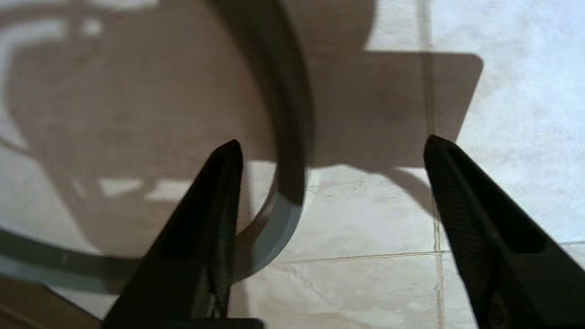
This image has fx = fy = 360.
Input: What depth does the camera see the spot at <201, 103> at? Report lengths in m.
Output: About 0.147 m.
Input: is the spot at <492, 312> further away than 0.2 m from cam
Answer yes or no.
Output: No.
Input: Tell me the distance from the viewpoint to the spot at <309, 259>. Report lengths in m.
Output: The camera is 0.224 m from the spot at <309, 259>.
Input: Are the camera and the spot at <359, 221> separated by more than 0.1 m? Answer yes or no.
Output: Yes.
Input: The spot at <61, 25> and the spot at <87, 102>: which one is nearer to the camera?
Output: The spot at <61, 25> is closest.
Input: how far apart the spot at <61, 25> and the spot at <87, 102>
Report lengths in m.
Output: I get 0.034 m.
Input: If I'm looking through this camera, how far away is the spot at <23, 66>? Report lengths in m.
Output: It's roughly 0.142 m from the lens.
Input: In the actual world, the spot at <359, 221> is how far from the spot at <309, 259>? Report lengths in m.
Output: Just about 0.051 m.
